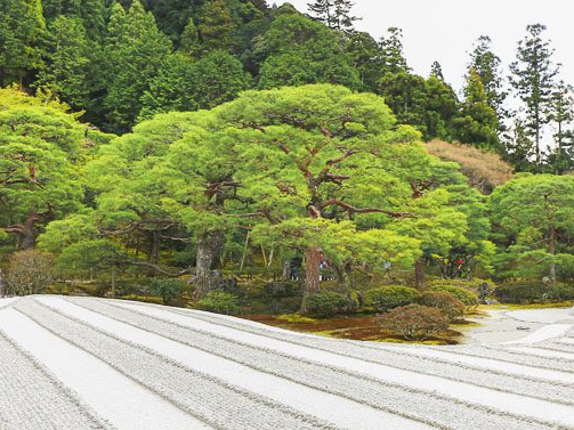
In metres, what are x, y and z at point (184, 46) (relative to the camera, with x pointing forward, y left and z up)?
(35.30, 5.99, 9.84)

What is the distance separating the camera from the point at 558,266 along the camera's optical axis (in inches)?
713

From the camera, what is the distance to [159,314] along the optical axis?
10035 mm

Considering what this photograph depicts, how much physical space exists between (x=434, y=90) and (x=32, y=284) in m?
21.6

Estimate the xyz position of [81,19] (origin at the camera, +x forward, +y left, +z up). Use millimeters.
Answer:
(34671, 11693, 11058)

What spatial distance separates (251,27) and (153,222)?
27.2m

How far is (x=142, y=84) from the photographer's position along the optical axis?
29.5 metres

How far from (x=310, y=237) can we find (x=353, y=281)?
5.71 meters

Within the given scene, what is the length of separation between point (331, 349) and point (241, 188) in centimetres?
580

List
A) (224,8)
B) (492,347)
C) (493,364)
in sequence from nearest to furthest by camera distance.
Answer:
(493,364) → (492,347) → (224,8)

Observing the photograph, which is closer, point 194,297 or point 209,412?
point 209,412

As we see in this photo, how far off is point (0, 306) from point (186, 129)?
5.94 metres

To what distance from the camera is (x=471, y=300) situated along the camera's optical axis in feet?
45.1

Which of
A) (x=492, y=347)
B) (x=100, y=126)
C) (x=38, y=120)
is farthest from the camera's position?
(x=100, y=126)

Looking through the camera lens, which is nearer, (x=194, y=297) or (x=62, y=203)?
(x=194, y=297)

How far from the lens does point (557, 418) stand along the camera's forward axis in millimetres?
4090

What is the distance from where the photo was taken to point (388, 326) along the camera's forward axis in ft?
31.9

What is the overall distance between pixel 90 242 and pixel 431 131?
19335 millimetres

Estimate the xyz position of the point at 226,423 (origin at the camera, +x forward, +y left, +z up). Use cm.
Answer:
(393, 42, -145)

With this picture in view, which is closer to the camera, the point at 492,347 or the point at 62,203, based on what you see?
the point at 492,347

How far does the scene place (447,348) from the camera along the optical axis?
716cm

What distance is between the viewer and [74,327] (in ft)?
27.0

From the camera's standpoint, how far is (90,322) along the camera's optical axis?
346 inches
